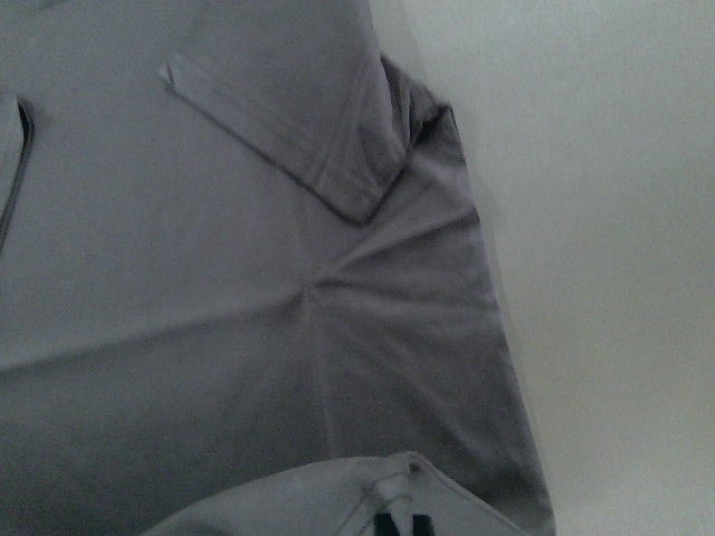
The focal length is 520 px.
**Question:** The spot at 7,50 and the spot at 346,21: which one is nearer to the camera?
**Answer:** Pretty sure it's the spot at 346,21.

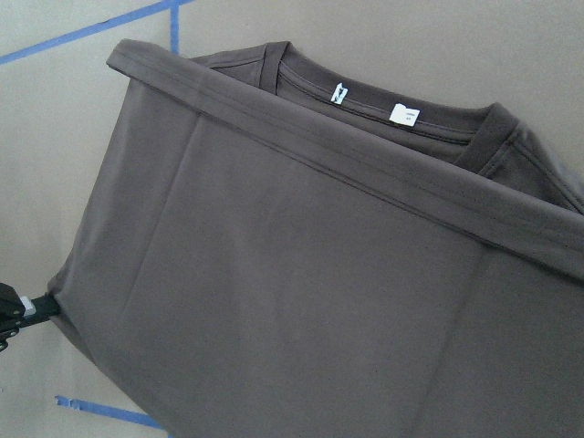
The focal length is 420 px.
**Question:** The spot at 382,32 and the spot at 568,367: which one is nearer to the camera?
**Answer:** Pretty sure it's the spot at 568,367.

